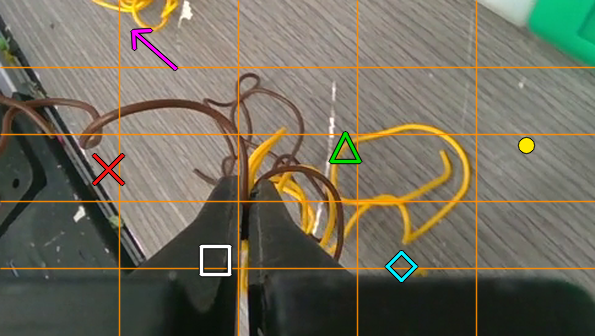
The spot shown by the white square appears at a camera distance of 9 cm.
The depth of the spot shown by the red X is 28 cm.
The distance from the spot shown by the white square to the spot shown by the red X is 22 cm.
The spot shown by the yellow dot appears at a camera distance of 20 cm.
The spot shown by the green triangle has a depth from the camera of 23 cm.
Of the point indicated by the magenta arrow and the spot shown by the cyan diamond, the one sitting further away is the point indicated by the magenta arrow.
